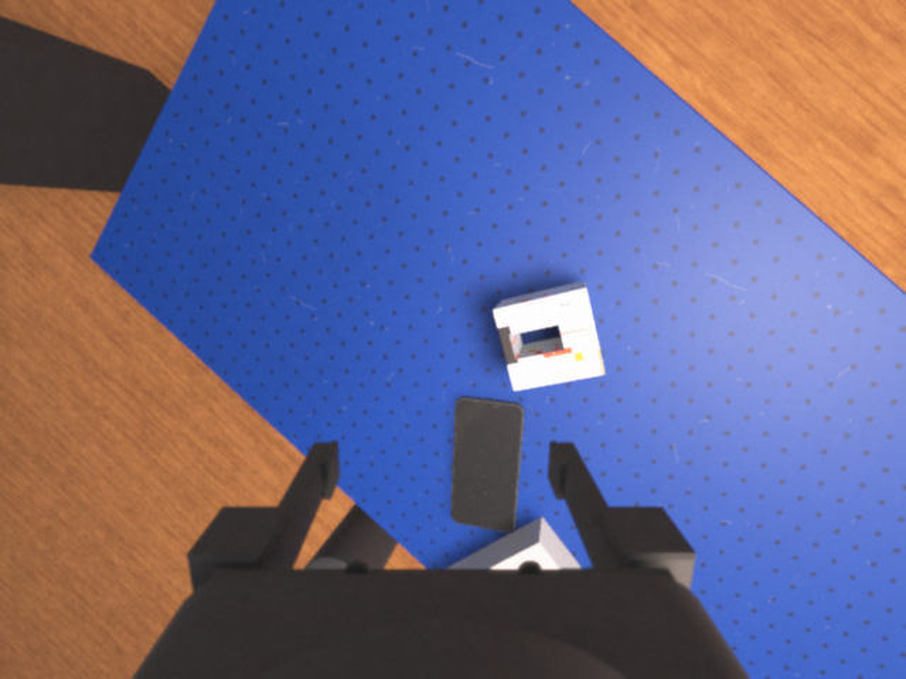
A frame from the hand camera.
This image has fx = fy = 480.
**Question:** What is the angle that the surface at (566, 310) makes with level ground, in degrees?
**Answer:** 0 degrees

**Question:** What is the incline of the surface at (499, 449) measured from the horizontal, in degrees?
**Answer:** 0 degrees

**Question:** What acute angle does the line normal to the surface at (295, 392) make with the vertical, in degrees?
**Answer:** 0 degrees

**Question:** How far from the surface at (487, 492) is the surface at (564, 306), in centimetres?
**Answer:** 24.1 cm

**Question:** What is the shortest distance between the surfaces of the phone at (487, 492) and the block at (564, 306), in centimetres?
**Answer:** 3.3 cm

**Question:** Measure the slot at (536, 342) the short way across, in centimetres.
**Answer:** 2.4 cm

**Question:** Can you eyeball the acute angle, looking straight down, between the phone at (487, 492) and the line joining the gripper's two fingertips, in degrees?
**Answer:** 88 degrees

